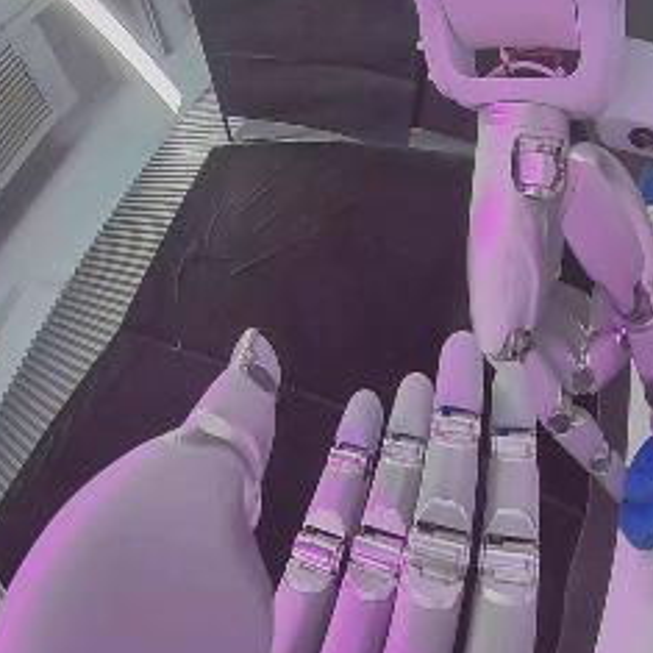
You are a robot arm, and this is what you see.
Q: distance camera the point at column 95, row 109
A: 205.6 centimetres
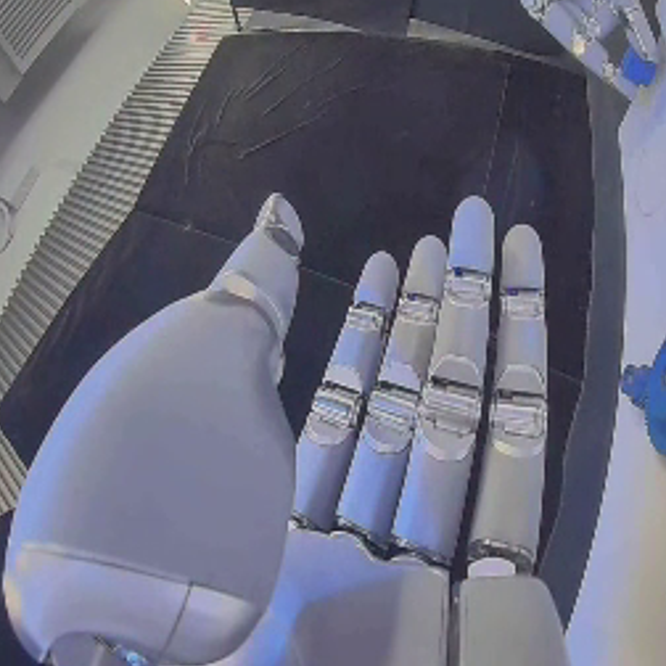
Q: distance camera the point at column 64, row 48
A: 146.0 centimetres
